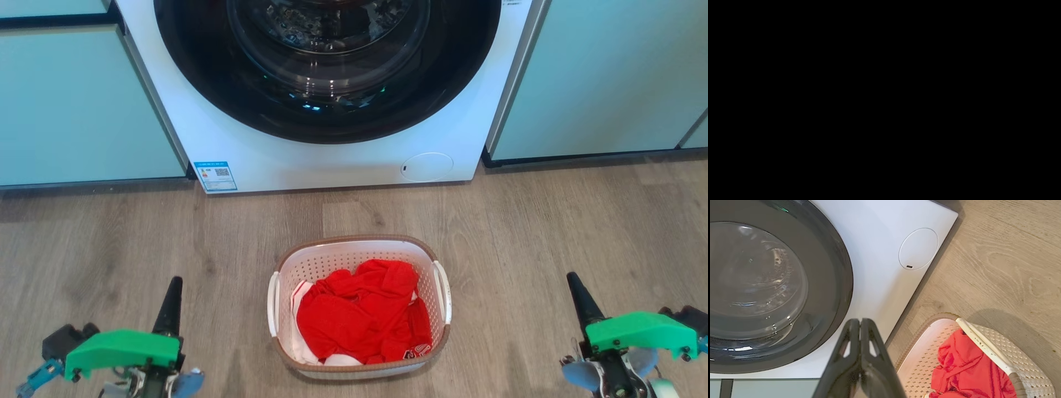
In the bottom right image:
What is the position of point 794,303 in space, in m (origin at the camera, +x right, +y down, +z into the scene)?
(-0.219, 0.012, 0.556)

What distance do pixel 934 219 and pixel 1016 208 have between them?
16.8cm

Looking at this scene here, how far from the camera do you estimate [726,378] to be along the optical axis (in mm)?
611

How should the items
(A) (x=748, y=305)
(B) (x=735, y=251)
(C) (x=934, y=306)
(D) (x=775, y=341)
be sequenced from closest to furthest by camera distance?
(B) (x=735, y=251), (A) (x=748, y=305), (D) (x=775, y=341), (C) (x=934, y=306)

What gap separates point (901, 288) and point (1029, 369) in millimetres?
358

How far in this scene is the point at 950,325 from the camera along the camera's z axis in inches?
18.36

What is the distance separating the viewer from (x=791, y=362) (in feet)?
2.03

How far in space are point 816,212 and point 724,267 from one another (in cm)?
22.8

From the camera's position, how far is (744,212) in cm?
37.3

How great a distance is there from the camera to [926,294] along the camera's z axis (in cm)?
69.5

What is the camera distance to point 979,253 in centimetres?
57.4

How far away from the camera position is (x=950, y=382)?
497 mm

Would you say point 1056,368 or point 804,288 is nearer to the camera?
point 1056,368

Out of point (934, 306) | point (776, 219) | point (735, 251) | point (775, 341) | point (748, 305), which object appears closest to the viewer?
point (776, 219)

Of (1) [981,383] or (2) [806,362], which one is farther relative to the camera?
(2) [806,362]

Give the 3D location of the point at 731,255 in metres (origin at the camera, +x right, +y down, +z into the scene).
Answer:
(-0.310, -0.086, 0.440)

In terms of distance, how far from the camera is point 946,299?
635mm

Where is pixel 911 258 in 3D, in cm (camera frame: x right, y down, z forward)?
(6.6, -10.3, 61.9)

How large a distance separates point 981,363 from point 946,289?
0.23m

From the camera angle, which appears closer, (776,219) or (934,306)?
(776,219)

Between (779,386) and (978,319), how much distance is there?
60.3 centimetres

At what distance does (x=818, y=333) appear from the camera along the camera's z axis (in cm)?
59.9

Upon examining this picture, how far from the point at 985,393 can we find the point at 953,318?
14.6 centimetres
